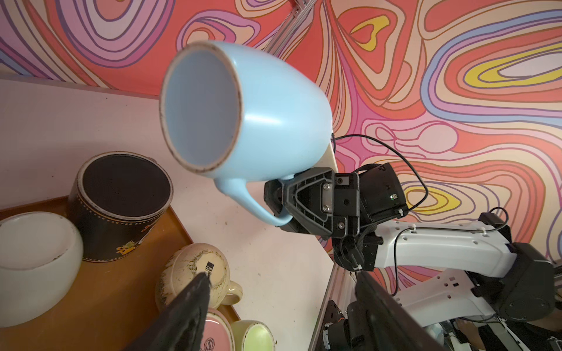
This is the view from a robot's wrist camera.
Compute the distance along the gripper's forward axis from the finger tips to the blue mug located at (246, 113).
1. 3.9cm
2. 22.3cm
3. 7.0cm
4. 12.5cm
1
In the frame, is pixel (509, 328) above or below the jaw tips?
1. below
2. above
1
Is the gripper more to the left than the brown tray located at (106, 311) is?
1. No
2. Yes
1
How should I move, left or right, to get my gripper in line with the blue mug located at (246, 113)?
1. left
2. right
1
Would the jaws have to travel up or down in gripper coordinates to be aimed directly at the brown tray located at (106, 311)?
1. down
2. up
1
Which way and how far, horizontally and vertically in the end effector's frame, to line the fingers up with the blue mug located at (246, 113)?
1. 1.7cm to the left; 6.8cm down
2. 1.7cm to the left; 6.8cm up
2
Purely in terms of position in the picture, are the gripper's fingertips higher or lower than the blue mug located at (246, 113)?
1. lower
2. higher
1
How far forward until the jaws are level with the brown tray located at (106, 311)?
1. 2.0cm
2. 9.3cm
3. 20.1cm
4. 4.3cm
2
